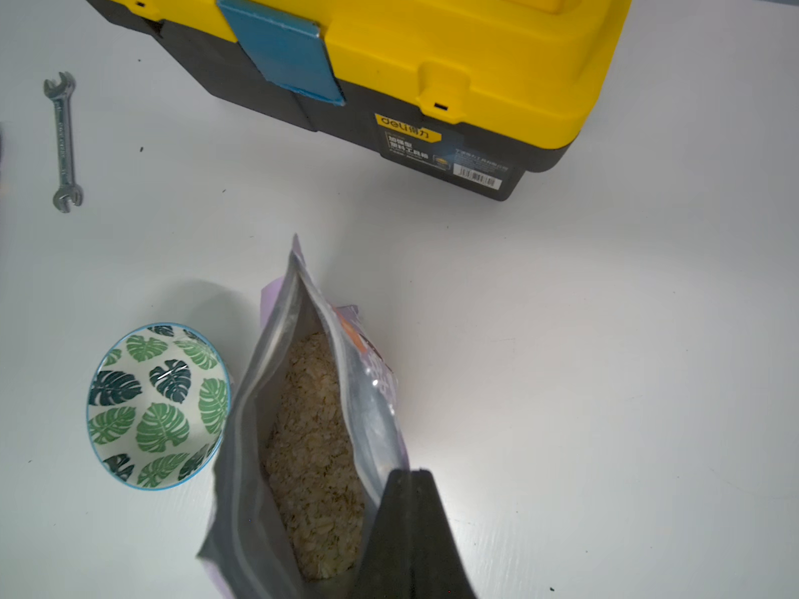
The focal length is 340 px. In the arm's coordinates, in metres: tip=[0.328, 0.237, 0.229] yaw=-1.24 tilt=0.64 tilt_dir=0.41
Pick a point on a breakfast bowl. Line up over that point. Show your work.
Breakfast bowl: pixel (155, 405)
Where the gripper would land: (424, 397)
Gap right in the picture ≈ -0.251 m
Gap up in the picture ≈ -0.009 m
Picture right, in the arm's axes = (cos(yaw), sin(yaw)) = (cos(-1.24), sin(-1.24)) = (0.325, -0.946)
Picture up, in the arm's axes = (-sin(yaw), cos(yaw)) = (0.946, 0.325)
Move = gap right * picture right + gap up * picture up = -0.251 * (0.325, -0.946) + (-0.009) * (0.946, 0.325) = (-0.090, 0.235) m
New position = tip + move = (0.328, 0.237) + (-0.090, 0.235) = (0.238, 0.472) m
Distance to move = sqrt((-0.090)^2 + 0.235^2) = 0.252 m
Lined up before moving (within 0.02 m)? 0.252 >= 0.02, so no
